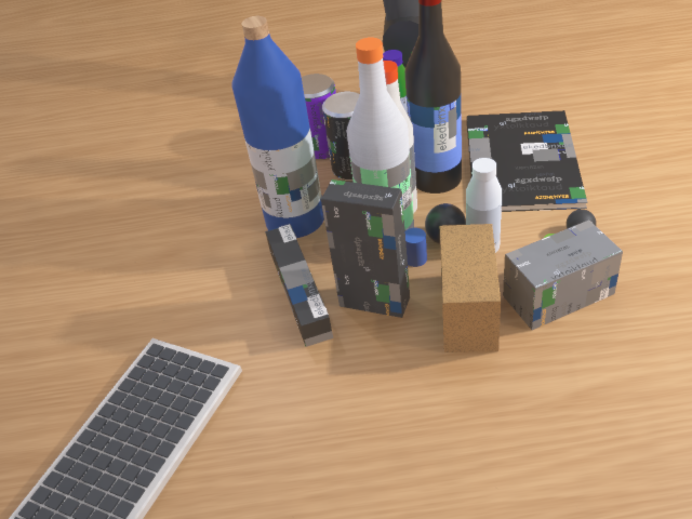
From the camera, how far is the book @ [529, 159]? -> 1.150 metres
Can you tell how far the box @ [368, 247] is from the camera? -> 0.896 metres
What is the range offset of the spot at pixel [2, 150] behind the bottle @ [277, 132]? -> 0.373 metres
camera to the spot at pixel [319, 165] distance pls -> 1.215 metres
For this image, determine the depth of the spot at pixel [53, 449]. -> 0.883 metres
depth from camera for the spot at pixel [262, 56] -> 0.924 metres
